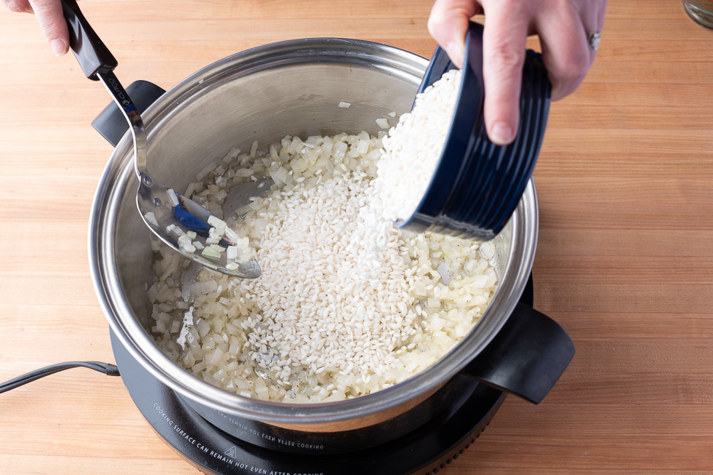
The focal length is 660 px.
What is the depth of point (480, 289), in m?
0.461
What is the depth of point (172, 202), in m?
0.452
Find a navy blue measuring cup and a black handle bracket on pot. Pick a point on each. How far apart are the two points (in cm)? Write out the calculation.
Navy blue measuring cup: pixel (474, 157), depth: about 31.4 cm
Black handle bracket on pot: pixel (524, 355), depth: about 34.3 cm
Gap in the image plane: about 10.4 cm
Depth gap = 34.3 - 31.4 = 2.9 cm
Straight-line distance = sqrt(gap in the image plane^2 + depth gap^2) = sqrt(10.4^2 + 2.9^2) = 10.8 cm
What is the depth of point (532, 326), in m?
0.346
